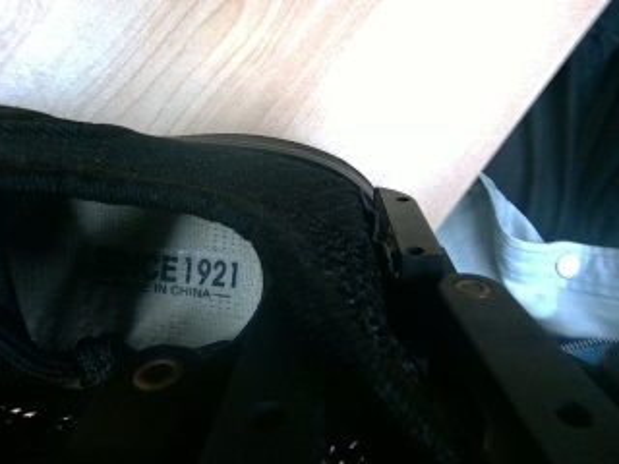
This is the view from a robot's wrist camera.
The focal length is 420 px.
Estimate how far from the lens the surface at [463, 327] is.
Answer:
Around 6.7 centimetres.
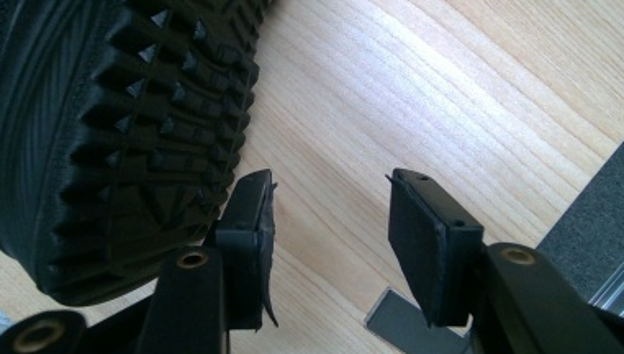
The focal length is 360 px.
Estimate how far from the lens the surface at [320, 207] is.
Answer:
Around 16.8 centimetres.
